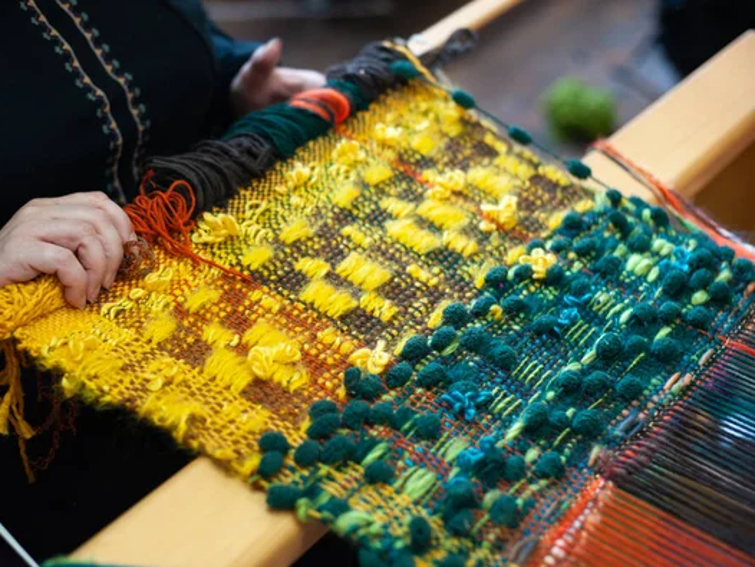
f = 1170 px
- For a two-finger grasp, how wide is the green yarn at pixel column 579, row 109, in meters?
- 0.085 meters
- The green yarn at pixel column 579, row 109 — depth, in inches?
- 50.7 inches
